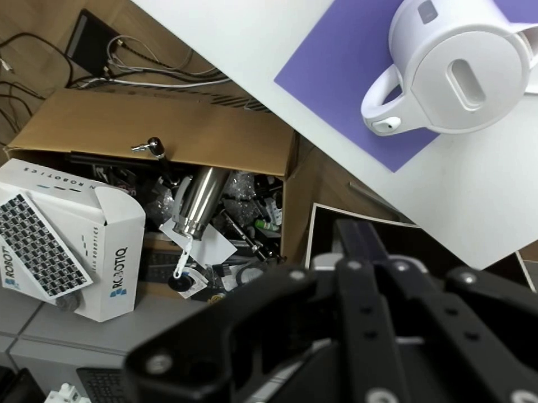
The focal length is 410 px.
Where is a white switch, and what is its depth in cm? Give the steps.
Position in the image: (384, 126)
Edge pixels: (374, 130), (401, 121)
Span in the image = √((401 - 374)² + (130 - 121)²) = 28 px
True span ≈ 3.3 cm
Distance = focal length × true span / span in the image = 410 × 3.3 / 28 = 48.3 cm
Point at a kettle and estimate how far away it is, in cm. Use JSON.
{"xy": [466, 55], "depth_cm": 40.2}
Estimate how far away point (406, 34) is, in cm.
47.2
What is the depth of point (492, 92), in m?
0.42
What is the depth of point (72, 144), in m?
1.08
